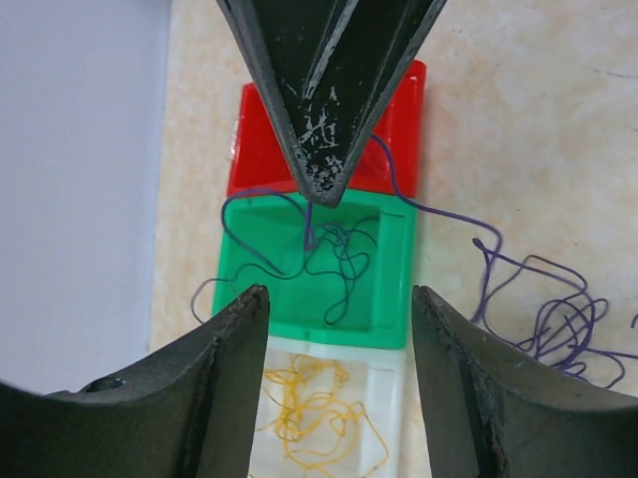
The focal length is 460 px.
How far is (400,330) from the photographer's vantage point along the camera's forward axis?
357 mm

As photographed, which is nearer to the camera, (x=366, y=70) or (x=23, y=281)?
(x=366, y=70)

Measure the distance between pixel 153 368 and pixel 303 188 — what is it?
8.0 cm

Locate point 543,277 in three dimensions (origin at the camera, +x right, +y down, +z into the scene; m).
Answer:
(0.162, 0.027, 0.326)

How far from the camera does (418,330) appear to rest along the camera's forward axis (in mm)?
133

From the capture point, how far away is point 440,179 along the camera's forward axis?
39.4cm

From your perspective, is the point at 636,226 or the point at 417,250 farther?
the point at 417,250

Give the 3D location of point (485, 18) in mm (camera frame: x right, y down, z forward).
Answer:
(143, -190, 391)

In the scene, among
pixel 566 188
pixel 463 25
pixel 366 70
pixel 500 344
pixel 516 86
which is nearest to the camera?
pixel 500 344

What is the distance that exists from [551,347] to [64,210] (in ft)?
1.987

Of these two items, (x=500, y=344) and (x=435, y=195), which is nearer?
(x=500, y=344)

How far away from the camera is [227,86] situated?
0.631 meters

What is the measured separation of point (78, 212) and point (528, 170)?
1.877ft

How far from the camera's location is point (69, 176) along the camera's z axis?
643 mm

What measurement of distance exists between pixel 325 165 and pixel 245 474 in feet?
0.295

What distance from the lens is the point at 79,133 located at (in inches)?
26.19

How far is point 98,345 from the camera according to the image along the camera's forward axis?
63.5cm

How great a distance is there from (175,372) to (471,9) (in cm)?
42.4

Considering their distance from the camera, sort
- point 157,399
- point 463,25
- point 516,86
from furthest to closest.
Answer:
1. point 463,25
2. point 516,86
3. point 157,399

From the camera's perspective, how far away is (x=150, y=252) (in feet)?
2.264

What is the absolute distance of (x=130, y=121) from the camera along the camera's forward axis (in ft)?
2.391

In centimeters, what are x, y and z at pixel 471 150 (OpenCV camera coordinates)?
(12.7, -7.4, 38.0)

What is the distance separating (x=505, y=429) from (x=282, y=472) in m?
0.349
